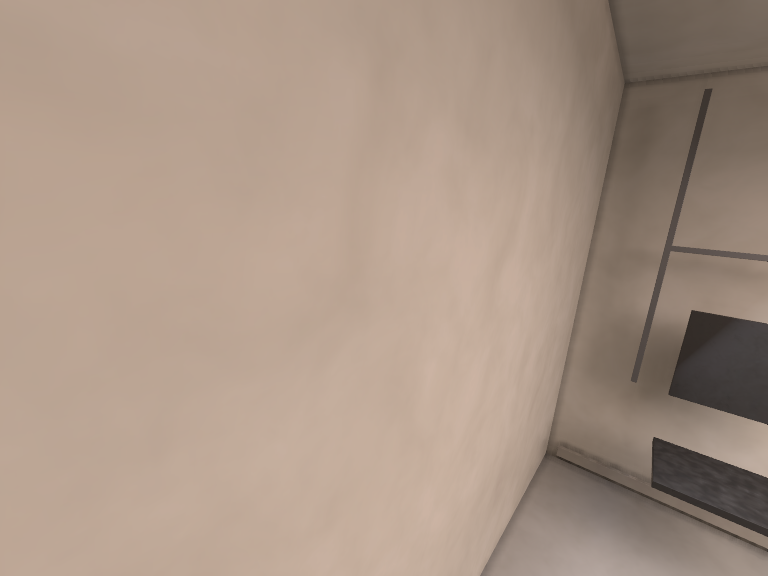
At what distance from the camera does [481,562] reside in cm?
163.0

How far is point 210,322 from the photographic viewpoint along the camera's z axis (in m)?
0.367

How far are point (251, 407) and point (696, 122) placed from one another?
2.460 metres

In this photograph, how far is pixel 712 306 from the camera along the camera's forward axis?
6.566ft

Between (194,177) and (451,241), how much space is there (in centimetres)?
53.8

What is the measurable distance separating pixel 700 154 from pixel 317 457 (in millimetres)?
2564

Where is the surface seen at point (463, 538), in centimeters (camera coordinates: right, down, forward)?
(29.4, 92.8, 130.4)

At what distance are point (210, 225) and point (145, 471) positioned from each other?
249 millimetres

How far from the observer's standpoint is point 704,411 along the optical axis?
81.33 inches

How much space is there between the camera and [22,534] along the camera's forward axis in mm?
279

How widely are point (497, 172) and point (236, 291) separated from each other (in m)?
0.729

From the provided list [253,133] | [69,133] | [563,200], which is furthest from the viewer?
[563,200]

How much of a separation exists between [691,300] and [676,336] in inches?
9.01

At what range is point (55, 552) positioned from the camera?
29.8 centimetres

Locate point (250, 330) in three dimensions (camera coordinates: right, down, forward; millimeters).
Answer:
(-154, 49, 407)

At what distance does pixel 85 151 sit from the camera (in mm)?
263

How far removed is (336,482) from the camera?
600 mm

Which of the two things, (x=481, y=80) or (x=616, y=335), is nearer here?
(x=481, y=80)

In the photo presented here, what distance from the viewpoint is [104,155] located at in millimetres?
272

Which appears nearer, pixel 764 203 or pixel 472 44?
pixel 472 44

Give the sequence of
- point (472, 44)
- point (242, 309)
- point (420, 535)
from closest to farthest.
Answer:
1. point (242, 309)
2. point (472, 44)
3. point (420, 535)

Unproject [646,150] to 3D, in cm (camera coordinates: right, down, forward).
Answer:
(157.7, -82.6, 211.5)

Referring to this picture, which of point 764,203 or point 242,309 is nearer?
point 242,309
